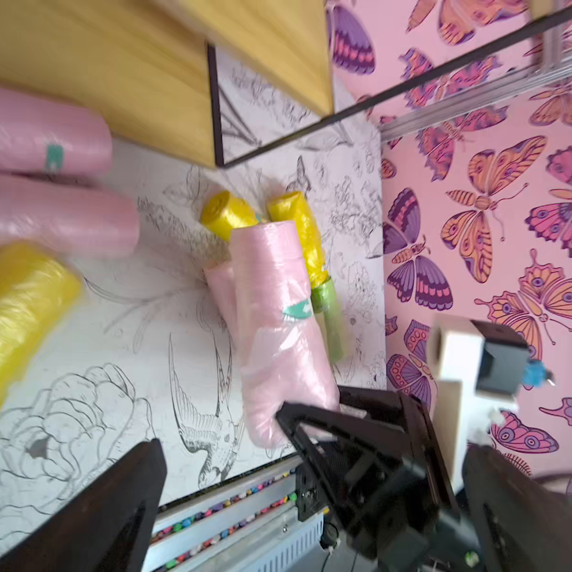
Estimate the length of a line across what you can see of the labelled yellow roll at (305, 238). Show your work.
True size ~ 14.1 cm
Opposite edges: (281, 196), (328, 278)
Size in the image = sqrt((328 - 281)**2 + (278 - 196)**2) = 95 px
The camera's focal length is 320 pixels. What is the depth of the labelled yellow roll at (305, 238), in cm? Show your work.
Distance from the camera = focal length * true size / size in the image = 320 * 14.1 / 95 = 47.5 cm
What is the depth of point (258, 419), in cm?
19.9
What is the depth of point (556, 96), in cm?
72.2
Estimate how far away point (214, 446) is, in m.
0.372
